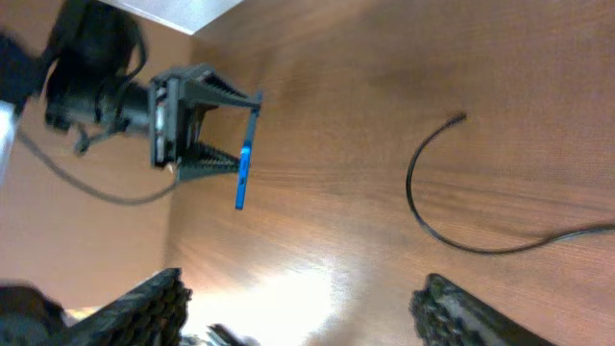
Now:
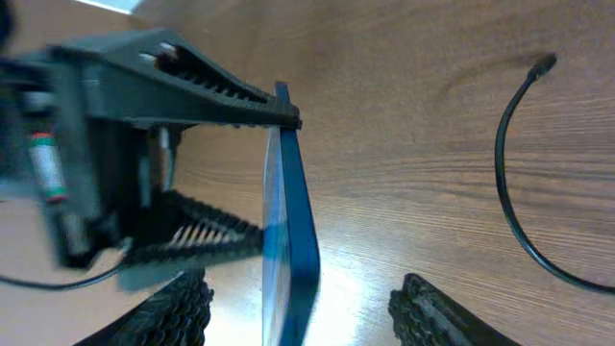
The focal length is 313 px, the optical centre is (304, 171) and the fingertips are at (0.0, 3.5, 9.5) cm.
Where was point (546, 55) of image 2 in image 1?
[459, 112]
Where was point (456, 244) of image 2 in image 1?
[401, 232]
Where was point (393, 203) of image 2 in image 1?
[364, 200]
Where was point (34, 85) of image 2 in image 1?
[162, 85]
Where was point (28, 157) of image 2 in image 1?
[154, 113]
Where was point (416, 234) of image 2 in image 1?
[376, 224]
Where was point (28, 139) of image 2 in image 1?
[155, 107]
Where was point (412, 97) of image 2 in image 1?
[386, 128]
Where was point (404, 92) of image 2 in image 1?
[381, 124]
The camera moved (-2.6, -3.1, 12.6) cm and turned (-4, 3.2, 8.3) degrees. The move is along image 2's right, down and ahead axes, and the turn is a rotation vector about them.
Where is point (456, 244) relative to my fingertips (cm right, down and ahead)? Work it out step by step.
Match in image 1: (401, 232)
Lens distortion: small
With the camera's turn undone = (401, 232) rotated by (4, -3.2, -8.3) degrees = (387, 196)
Shift in x = 387 - 456 = -69 px
Pixels from centre = 387 - 304 = 83 px
Depth = (focal length * move right - pixels from centre * move ahead) / shift = (313 * (-2.6) - 83 * 12.6) / (-69) = (-813.8 - 1045.8) / (-69) = -1859.6 / (-69) = 27.0 cm
Right of the camera = (x - centre x) * depth / focal length = (456 - 304) * 27.0 / 313 = 13.1 cm
Down from the camera = (y - centre y) * depth / focal length = (244 - 171) * 27.0 / 313 = 6.3 cm
Offset = (right, down, depth) - fingertips = (13.1, 6.3, 27.0) - (0.0, 3.5, 9.5) = (13.1, 2.8, 17.5) cm
Between the fingers? no
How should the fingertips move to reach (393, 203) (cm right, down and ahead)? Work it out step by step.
Match in image 1: (364, 200)
Lens distortion: small
With the camera's turn undone = (364, 200) rotated by (4, -3.2, -8.3) degrees = (348, 170)
Shift in x = 348 - 393 = -45 px
Pixels from centre = 348 - 304 = 44 px
Depth = (focal length * move right - pixels from centre * move ahead) / shift = (313 * (-2.6) - 44 * 12.6) / (-45) = (-813.8 - 554.4) / (-45) = -1368.2 / (-45) = 30.4 cm
Right of the camera = (x - centre x) * depth / focal length = (393 - 304) * 30.4 / 313 = 8.6 cm
Down from the camera = (y - centre y) * depth / focal length = (203 - 171) * 30.4 / 313 = 3.1 cm
Offset = (right, down, depth) - fingertips = (8.6, 3.1, 30.4) - (0.0, 3.5, 9.5) = (8.6, -0.4, 20.9) cm
Between the fingers? no
